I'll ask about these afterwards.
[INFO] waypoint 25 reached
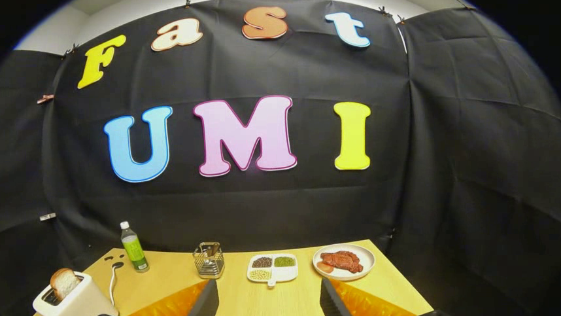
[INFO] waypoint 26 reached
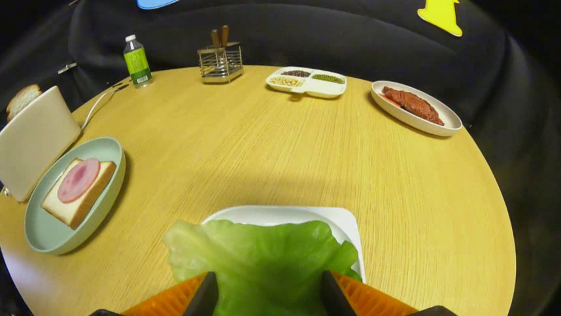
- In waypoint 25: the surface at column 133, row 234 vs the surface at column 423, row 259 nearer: surface at column 133, row 234
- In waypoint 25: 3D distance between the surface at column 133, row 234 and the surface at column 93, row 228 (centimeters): 45
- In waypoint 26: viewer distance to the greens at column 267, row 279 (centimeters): 12
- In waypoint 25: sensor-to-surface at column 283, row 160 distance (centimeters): 77
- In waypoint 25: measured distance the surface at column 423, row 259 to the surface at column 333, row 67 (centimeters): 101
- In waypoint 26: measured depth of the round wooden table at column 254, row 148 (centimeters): 27
